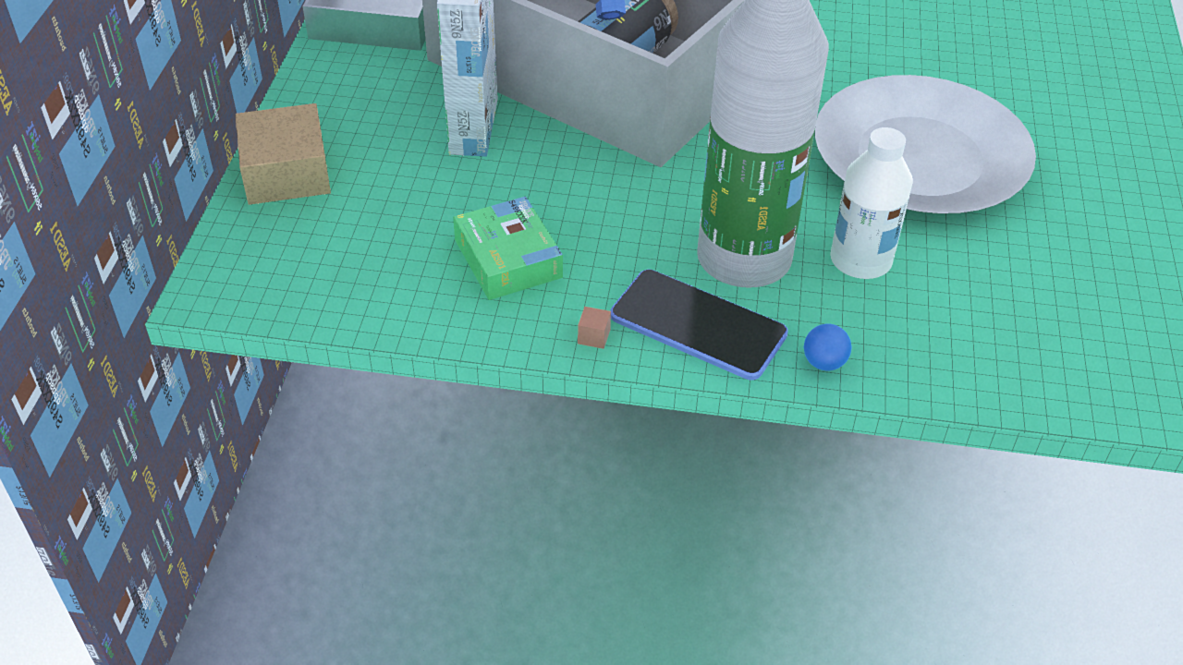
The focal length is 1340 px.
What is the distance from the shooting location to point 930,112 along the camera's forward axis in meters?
1.379

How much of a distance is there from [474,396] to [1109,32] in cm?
110.9

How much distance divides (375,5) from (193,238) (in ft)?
1.322

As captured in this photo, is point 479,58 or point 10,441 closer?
point 479,58

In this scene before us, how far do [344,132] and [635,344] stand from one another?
0.405 m

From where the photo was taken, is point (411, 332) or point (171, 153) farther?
point (171, 153)

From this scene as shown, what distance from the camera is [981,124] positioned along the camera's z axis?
4.461 ft

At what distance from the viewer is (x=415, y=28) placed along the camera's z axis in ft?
4.693

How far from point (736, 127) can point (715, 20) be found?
23.8 cm

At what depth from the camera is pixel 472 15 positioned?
3.970 ft

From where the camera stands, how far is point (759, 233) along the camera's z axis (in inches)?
45.73

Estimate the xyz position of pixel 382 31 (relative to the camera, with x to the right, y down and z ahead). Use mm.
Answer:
(-225, -323, 1440)

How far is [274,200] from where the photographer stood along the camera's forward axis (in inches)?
50.35

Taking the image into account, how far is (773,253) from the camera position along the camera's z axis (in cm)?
118.5

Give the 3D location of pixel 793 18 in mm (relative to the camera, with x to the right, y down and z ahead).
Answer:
(155, -240, 1028)

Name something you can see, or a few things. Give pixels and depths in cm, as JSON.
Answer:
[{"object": "block", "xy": [593, 327], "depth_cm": 114.1}, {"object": "nut", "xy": [610, 9], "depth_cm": 133.3}]

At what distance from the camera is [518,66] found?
4.456 feet

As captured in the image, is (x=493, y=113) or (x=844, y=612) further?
(x=844, y=612)
